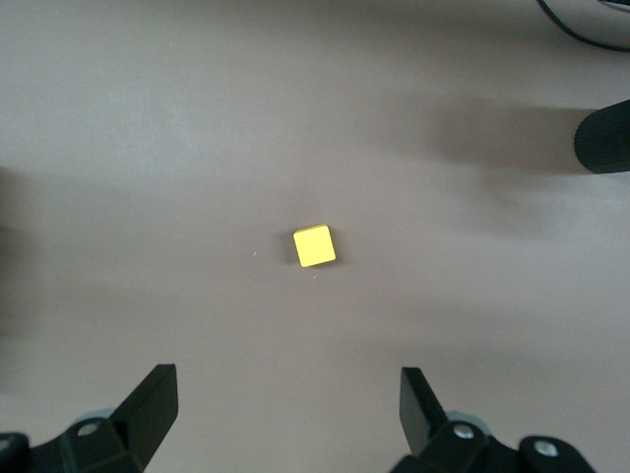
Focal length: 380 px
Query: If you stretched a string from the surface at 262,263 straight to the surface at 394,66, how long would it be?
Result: That's roughly 35.4 centimeters.
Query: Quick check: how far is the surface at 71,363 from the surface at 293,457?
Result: Around 39.0 centimeters, point to point.
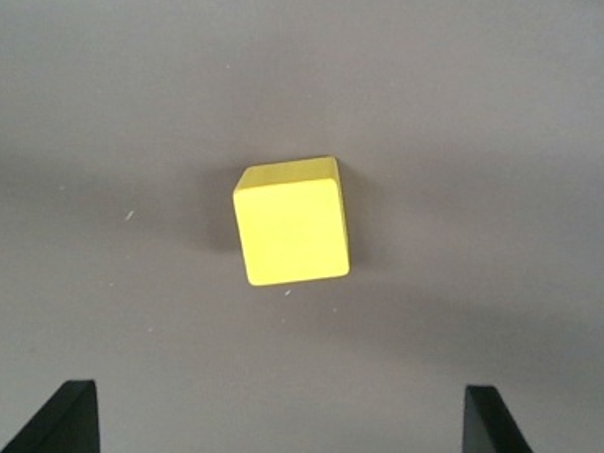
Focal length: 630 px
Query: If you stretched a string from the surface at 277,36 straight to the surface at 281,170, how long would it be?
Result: That's roughly 6.9 centimeters.
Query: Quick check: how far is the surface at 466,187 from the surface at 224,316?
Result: Around 15.6 centimeters, point to point.
